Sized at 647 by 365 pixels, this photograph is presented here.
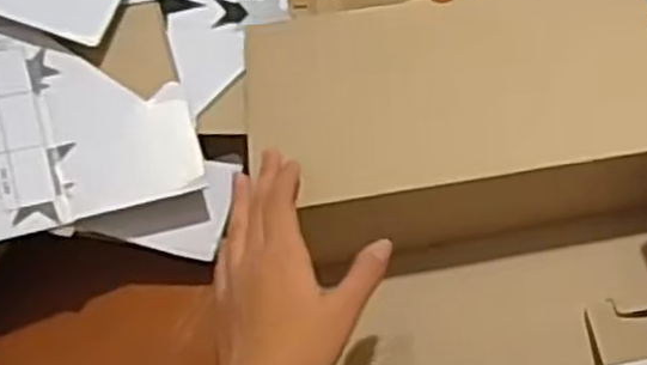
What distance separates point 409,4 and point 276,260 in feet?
0.683

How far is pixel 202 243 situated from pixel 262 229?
4.74 inches

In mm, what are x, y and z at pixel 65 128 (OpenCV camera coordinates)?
(-165, -36, 625)

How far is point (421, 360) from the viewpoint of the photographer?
23.48 inches

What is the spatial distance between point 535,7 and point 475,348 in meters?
0.238

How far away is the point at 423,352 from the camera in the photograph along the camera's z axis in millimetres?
598

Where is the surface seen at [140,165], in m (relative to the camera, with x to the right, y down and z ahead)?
(-0.117, -0.011, 0.618)

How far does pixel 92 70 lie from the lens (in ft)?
2.094

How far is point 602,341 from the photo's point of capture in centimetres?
56.2

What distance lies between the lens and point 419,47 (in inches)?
23.62

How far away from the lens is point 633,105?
0.553 metres

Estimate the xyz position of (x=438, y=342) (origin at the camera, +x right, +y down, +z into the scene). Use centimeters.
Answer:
(7.8, 10.9, 59.8)

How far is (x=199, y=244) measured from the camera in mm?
641

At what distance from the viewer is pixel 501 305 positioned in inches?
23.58

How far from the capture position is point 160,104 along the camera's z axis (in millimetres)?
630

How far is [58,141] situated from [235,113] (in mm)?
113
